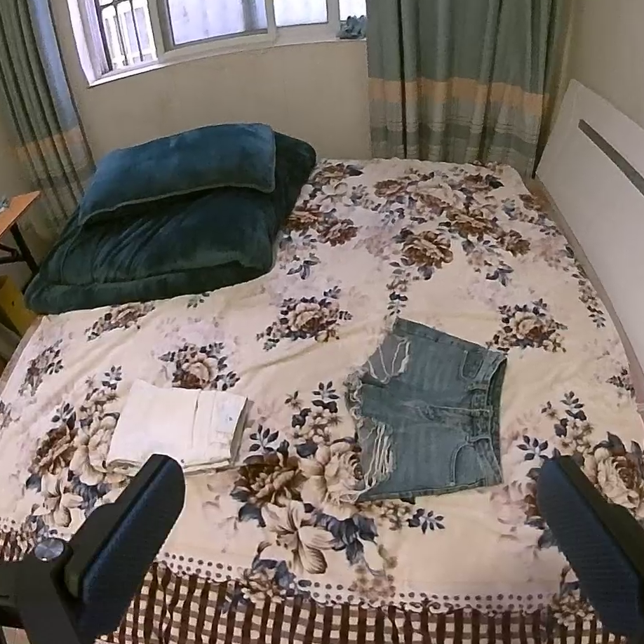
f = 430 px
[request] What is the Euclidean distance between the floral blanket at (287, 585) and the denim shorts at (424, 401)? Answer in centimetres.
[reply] I get 46.2 centimetres.
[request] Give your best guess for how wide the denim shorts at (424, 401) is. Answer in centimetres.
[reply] 31.8 centimetres
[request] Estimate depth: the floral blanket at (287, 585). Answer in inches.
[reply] 25.1 inches from the camera.
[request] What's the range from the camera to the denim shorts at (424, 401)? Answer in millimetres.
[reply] The camera is 894 millimetres from the denim shorts at (424, 401).
